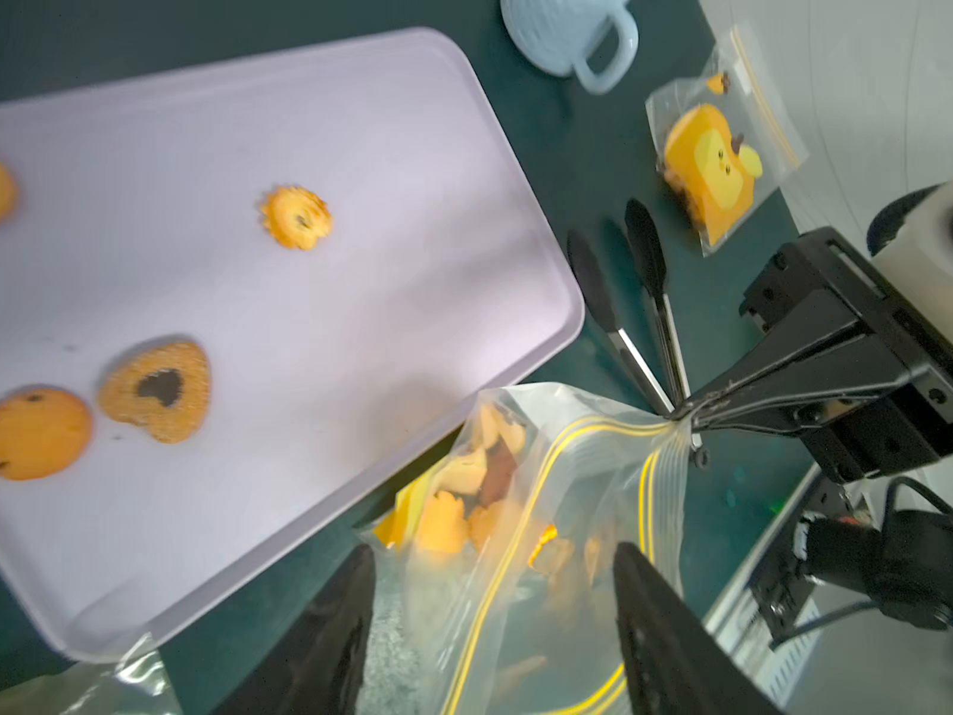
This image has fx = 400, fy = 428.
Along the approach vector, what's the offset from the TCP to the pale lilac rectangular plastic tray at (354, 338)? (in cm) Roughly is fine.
19 cm

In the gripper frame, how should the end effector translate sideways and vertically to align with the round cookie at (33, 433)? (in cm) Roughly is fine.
Left by 23 cm and down by 4 cm

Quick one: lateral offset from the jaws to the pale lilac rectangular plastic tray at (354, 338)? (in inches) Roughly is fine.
Left by 4 in

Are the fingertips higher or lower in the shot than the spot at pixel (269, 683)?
Higher

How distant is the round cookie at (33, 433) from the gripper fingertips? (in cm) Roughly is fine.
25 cm

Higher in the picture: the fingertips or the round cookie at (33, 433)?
The round cookie at (33, 433)

